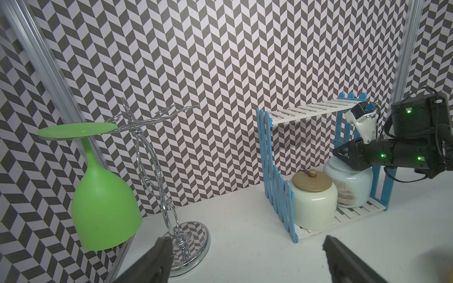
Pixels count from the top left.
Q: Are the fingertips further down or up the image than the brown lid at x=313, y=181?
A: Down.
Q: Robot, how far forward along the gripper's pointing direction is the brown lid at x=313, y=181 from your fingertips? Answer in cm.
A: Approx. 26.9 centimetres.
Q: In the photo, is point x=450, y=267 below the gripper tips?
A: Yes.
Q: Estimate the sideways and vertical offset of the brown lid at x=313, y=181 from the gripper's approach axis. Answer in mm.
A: Right: 188 millimetres and down: 157 millimetres.
